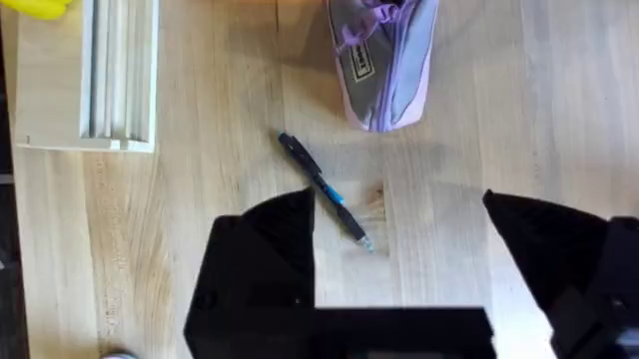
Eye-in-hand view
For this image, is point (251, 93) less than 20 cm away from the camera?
No
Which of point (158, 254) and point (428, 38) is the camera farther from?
point (158, 254)
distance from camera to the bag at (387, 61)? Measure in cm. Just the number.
27.2
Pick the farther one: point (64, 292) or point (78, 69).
point (64, 292)
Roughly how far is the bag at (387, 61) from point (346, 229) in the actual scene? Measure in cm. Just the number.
16.4
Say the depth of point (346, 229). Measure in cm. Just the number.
35.9
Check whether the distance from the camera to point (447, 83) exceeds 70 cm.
No
